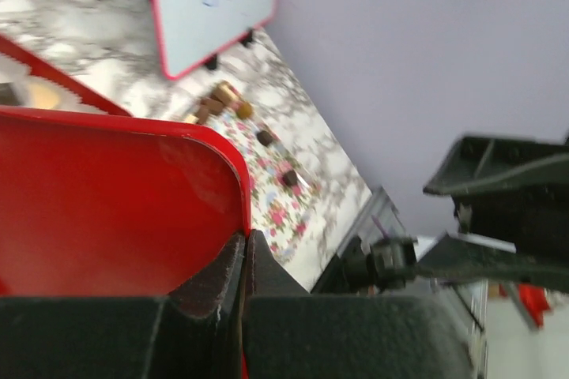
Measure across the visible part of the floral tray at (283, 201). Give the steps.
True size ≈ 26.3 cm
Edge pixels: (218, 114), (303, 231)
Size in pixels = √((303 − 218)² + (231 − 114)²) = 145 px
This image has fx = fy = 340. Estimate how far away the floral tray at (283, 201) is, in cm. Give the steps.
Depth = focal length × true size / size in pixels = 340 × 26.3 / 145 = 61.7 cm
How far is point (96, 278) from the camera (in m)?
0.18
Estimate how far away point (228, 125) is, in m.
0.61
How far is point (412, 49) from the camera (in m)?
0.71
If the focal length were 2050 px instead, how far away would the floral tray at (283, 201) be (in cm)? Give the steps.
Depth = focal length × true size / size in pixels = 2050 × 26.3 / 145 = 371.8 cm
